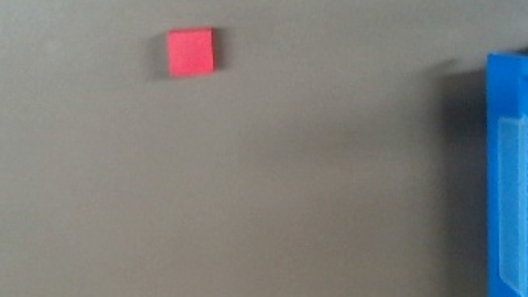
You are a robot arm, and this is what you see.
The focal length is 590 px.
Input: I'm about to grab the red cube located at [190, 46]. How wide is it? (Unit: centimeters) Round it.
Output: 4
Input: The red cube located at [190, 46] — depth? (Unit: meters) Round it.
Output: 0.48
